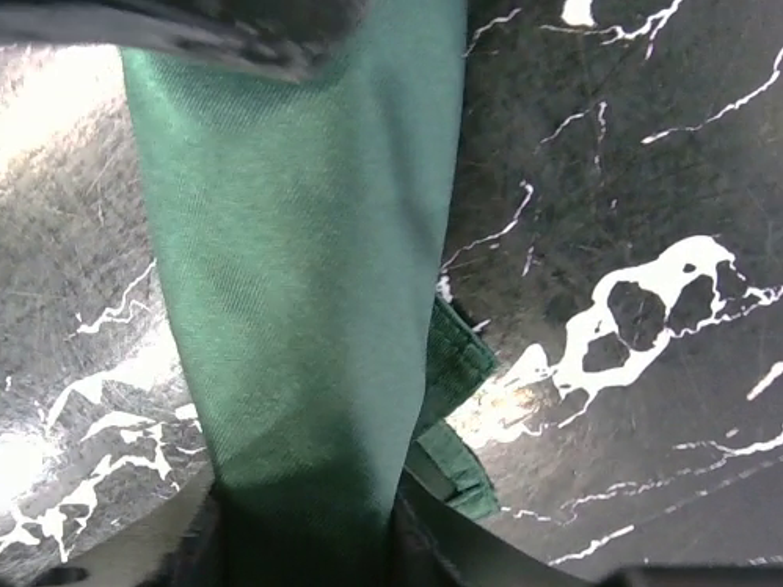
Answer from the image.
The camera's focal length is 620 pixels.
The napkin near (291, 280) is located 62 mm from the end effector's fingertips.
